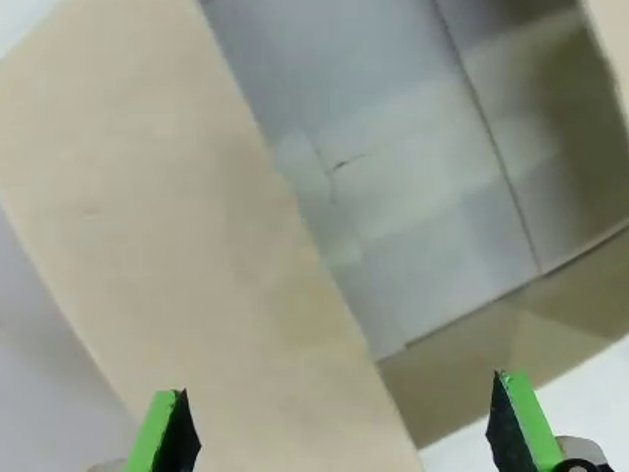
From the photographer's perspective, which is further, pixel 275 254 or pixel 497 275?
pixel 497 275

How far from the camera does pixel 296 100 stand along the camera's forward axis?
0.30 meters

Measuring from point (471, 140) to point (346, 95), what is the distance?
0.08 m

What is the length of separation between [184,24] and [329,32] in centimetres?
16.5

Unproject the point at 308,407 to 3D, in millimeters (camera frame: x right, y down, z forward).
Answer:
(-2, 61, 187)

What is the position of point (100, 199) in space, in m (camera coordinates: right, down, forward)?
(-0.073, -0.012, 0.178)

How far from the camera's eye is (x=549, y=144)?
31.6cm

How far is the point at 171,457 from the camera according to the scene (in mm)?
116

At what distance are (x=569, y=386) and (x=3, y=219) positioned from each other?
33.6cm

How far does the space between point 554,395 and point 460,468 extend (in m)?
0.06

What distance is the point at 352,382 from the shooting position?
175mm

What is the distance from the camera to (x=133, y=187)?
6.69 inches

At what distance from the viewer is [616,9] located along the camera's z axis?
0.17 m

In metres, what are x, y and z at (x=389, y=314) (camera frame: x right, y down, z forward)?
(0.047, 0.049, 0.336)

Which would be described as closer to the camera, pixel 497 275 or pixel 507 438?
pixel 507 438

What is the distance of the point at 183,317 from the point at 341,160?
0.15 meters

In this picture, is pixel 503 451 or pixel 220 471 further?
pixel 220 471

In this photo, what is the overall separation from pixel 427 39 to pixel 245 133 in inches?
7.40

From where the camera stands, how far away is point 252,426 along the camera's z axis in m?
0.20

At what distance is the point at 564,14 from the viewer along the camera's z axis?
0.969ft

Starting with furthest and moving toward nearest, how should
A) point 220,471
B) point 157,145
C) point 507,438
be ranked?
point 220,471
point 157,145
point 507,438

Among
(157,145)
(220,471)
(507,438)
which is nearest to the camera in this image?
(507,438)

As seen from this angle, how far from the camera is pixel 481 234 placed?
329 mm
